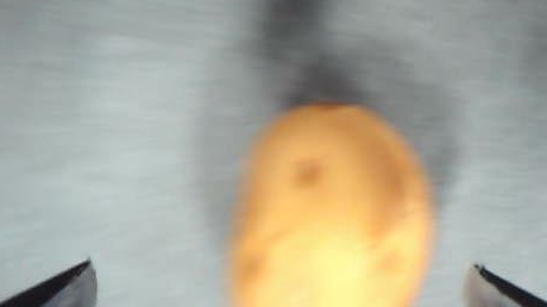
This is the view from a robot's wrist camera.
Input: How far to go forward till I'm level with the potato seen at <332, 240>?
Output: 0.024 meters.
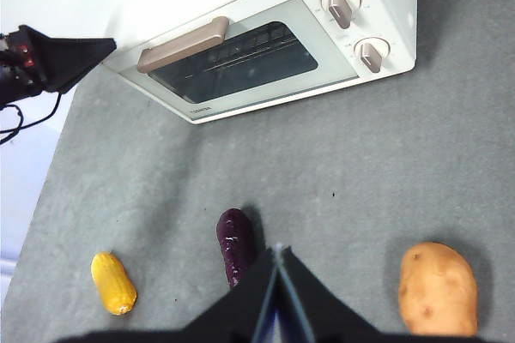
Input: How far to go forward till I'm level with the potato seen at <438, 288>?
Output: 0.153 meters.
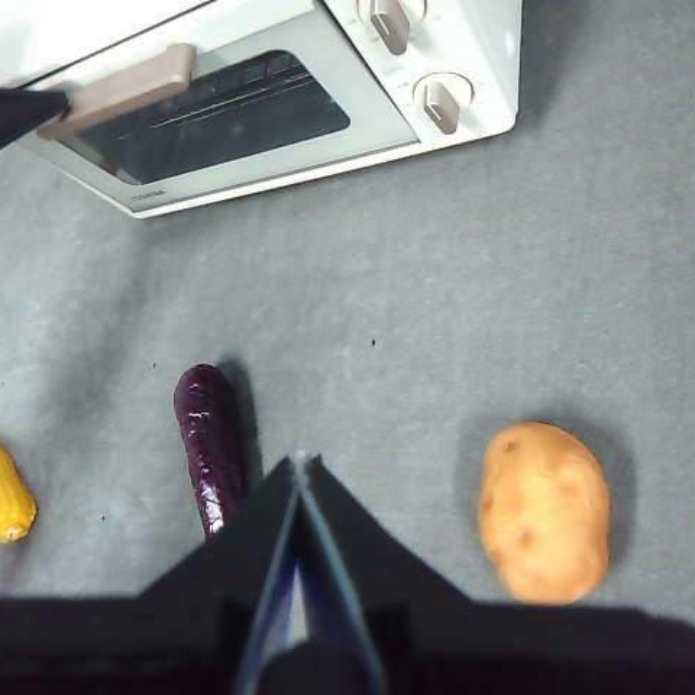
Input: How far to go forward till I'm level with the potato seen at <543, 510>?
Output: 0.156 meters.
